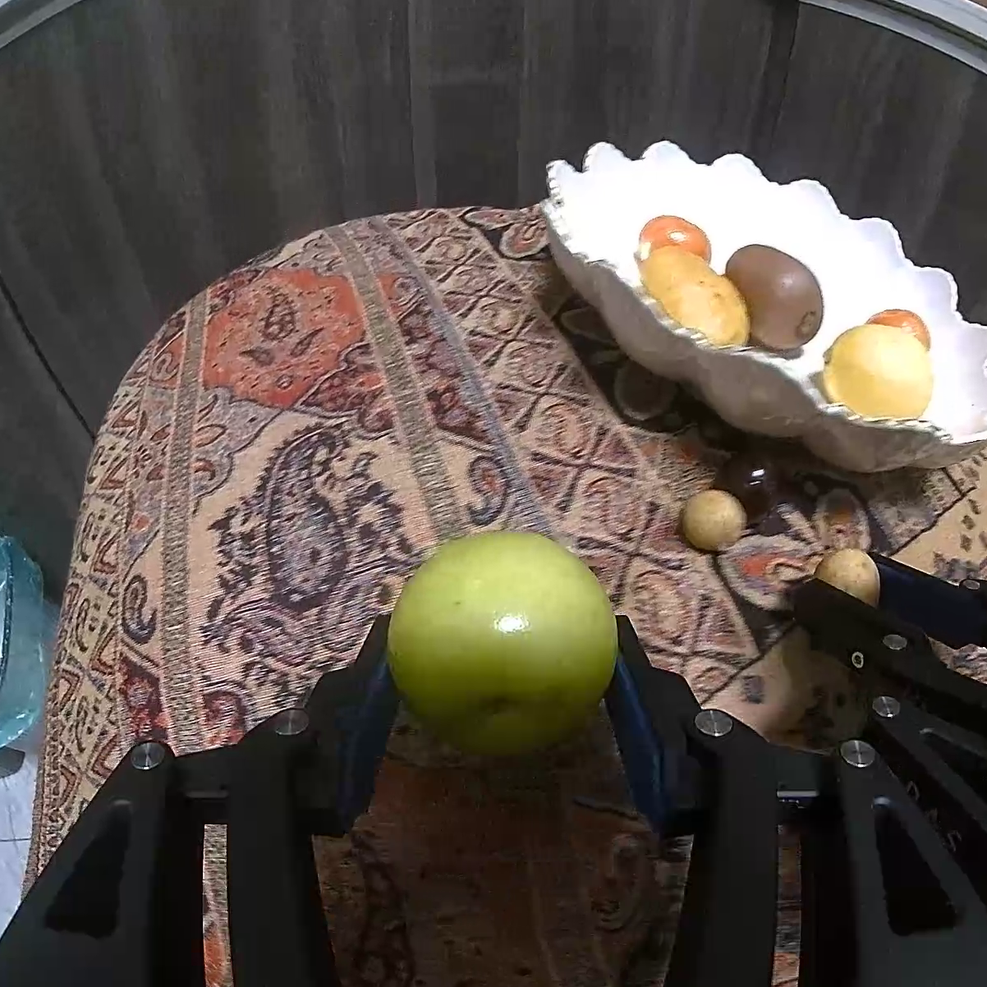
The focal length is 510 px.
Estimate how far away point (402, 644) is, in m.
0.090
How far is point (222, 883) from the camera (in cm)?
9.8
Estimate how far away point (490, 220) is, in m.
0.321
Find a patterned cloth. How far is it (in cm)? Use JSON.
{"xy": [390, 387], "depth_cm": 21.6}
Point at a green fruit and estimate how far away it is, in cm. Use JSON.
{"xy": [504, 628], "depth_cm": 8.6}
